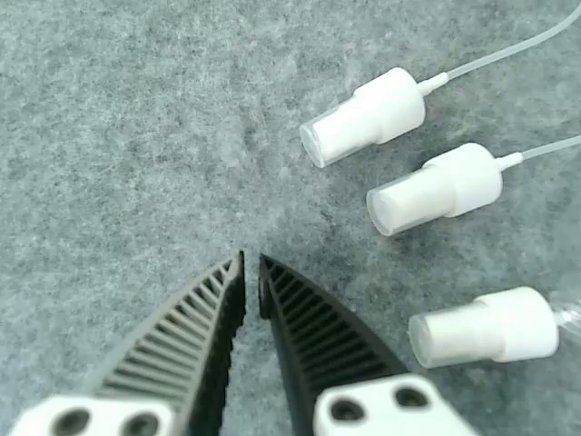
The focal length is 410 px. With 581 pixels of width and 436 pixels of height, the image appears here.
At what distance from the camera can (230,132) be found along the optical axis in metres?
0.153

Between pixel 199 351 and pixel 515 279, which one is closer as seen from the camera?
pixel 199 351

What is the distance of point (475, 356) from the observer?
12.9cm

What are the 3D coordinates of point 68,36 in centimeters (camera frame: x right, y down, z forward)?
(-8.7, -7.2, 16.1)

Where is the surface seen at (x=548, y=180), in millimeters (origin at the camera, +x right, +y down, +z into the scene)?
(94, -15, 149)

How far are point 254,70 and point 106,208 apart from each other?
0.248 ft

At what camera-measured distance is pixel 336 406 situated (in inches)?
2.93

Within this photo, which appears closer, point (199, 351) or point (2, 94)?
point (199, 351)

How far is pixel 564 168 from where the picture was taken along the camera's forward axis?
14.9 cm

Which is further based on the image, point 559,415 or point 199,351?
point 559,415

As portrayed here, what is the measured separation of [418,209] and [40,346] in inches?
5.42

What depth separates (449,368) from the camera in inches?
5.55

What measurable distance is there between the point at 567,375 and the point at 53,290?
0.589 feet

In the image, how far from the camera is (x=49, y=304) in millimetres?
145

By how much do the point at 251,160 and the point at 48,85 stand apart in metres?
0.084

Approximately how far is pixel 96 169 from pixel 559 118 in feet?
0.567

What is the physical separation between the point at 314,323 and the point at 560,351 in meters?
0.097

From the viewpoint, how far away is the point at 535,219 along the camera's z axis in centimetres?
14.7

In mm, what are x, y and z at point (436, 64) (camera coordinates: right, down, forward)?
(56, -60, 157)

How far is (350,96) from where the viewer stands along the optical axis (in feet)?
0.505

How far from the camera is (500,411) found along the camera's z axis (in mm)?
138
